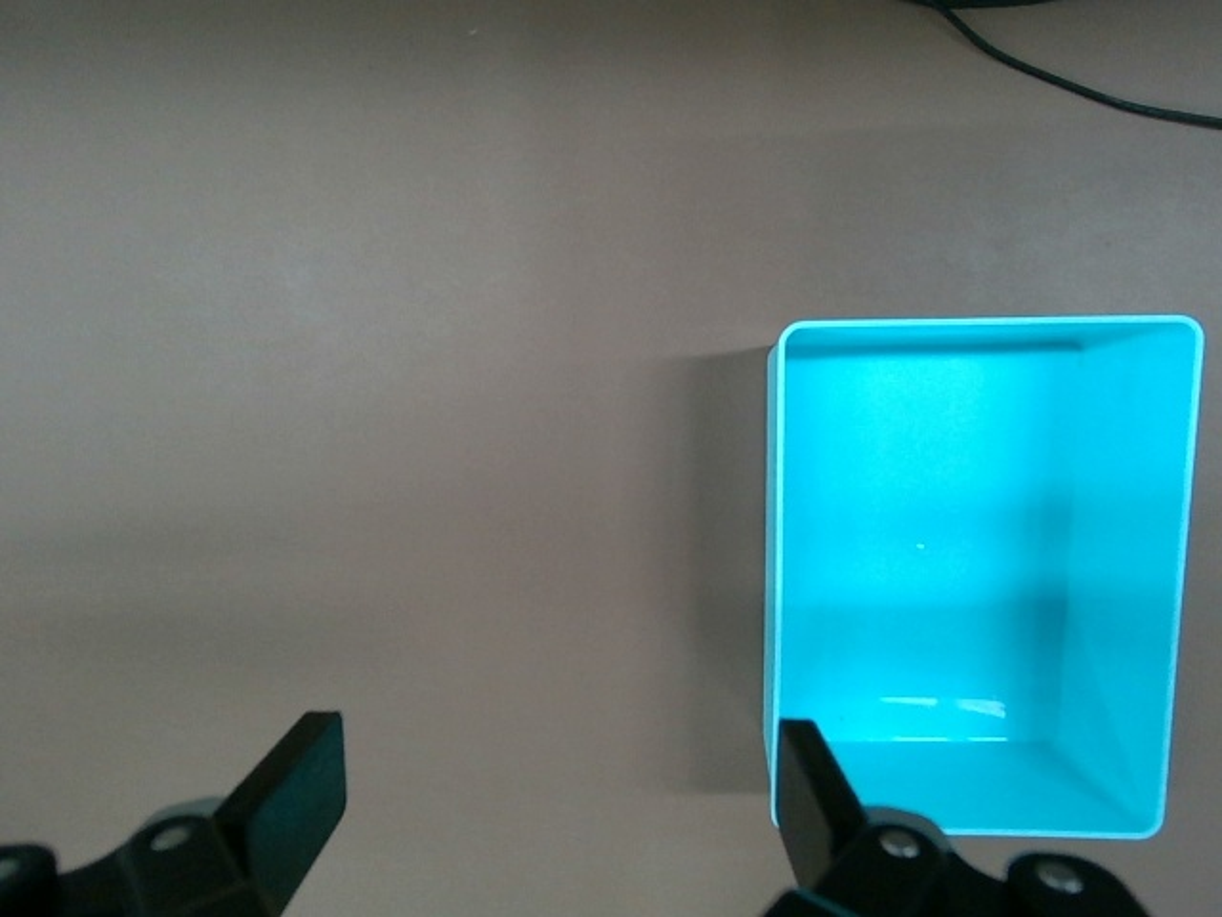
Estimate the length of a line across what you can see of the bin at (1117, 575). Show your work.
Physical span ≈ 24.7 cm
Edges: (765, 572), (1181, 578)
Span in pixels = √((1181 − 765)² + (578 − 572)²) = 416 px
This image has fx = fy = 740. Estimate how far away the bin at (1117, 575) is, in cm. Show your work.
Depth = focal length × physical span / span in pixels = 740 × 24.7 / 416 = 43.9 cm
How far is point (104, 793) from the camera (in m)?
0.592
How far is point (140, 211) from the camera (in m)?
0.531
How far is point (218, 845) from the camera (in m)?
0.107
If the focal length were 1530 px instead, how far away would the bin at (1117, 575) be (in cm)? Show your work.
Depth = focal length × physical span / span in pixels = 1530 × 24.7 / 416 = 90.8 cm
